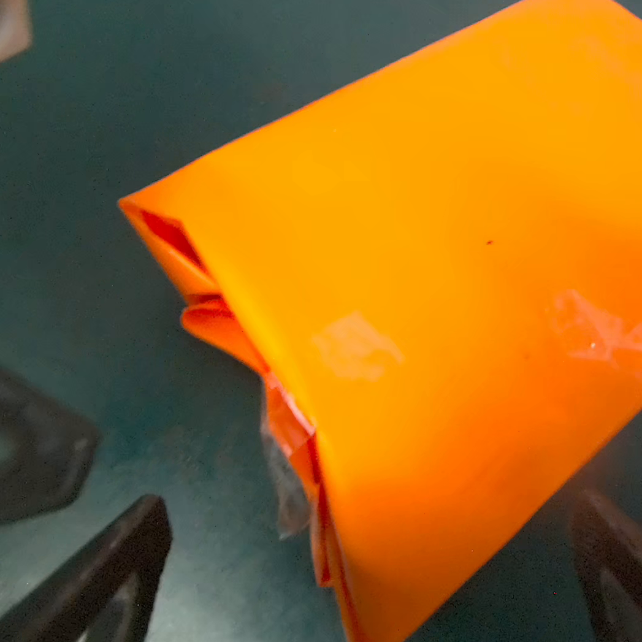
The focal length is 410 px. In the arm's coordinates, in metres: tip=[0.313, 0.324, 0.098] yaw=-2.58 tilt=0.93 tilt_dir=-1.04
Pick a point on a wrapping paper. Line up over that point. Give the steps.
Wrapping paper: at (495, 283)
Spot straight below the gripper: (357, 519)
Gap right in the picture ≈ 0.044 m
Gap up in the picture ≈ 0.064 m
Picture right, in the arm's axes = (cos(yaw), sin(yaw)) = (cos(-2.58), sin(-2.58)) = (-0.846, -0.533)
Picture up, in the arm's axes = (-sin(yaw), cos(yaw)) = (0.533, -0.846)
Move = gap right × picture right + gap up × picture up = 0.044 × (-0.846, -0.533) + 0.064 × (0.533, -0.846) = (-0.003, -0.078) m
Target = tip + move = (0.313, 0.324) + (-0.003, -0.078) = (0.310, 0.246) m
Length of the move = √((-0.003)² + (-0.078)²) = 0.078 m
Lined up before moving (within 0.02 m)? 0.078 ≥ 0.02, so no
